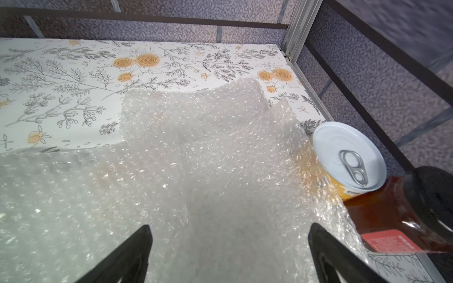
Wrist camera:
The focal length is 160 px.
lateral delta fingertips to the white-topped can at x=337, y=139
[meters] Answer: It comes to 0.117 m to the right.
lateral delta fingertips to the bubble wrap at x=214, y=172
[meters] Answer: It comes to 0.016 m to the left.
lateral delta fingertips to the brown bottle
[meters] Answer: It comes to 0.141 m to the right.
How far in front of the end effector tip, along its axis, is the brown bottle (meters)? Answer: Still 0.029 m.
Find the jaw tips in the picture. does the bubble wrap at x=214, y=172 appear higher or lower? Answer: The bubble wrap at x=214, y=172 is higher in the picture.
